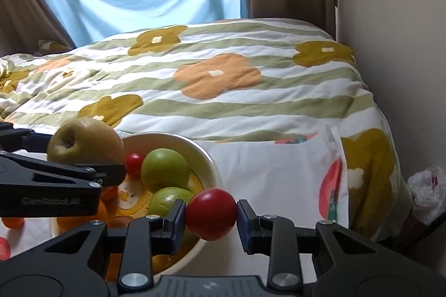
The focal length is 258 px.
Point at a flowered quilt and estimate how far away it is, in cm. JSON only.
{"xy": [206, 78], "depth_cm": 81.3}
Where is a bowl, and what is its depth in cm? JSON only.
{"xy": [206, 157], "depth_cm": 27.9}
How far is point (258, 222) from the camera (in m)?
0.106
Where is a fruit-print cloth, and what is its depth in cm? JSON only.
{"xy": [274, 170], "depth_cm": 29.6}
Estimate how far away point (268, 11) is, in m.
1.227
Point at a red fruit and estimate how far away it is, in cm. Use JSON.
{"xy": [211, 214], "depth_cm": 13.2}
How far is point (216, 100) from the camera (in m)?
0.732
